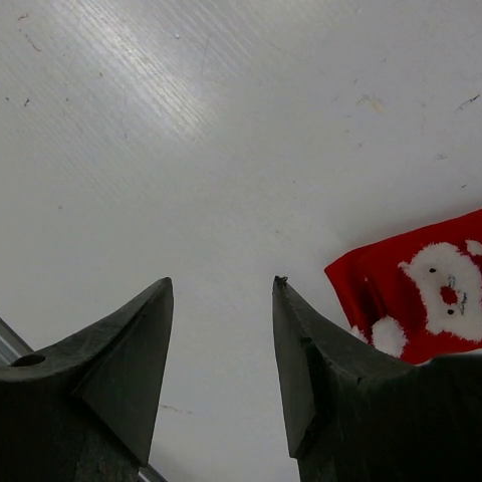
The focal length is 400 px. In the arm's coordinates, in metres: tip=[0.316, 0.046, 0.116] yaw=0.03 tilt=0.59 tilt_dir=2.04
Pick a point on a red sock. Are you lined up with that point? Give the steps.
Red sock: pixel (455, 285)
Spot straight below the gripper: (275, 213)
Error right in the image ≈ 0.104 m
Error up in the image ≈ -0.031 m
Image right, in the arm's axes = (cos(yaw), sin(yaw)) = (cos(0.03), sin(0.03)) = (1.000, 0.030)
Image up, in the arm's axes = (-sin(yaw), cos(yaw)) = (-0.030, 1.000)
Move = error right × image right + error up × image up = 0.104 × (1.000, 0.030) + (-0.031) × (-0.030, 1.000) = (0.105, -0.028) m
New position = tip + move = (0.316, 0.046) + (0.105, -0.028) = (0.421, 0.018) m
Distance to move = √(0.105² + (-0.028)²) = 0.109 m
Lined up (within 0.02 m)? 0.109 ≥ 0.02, so no
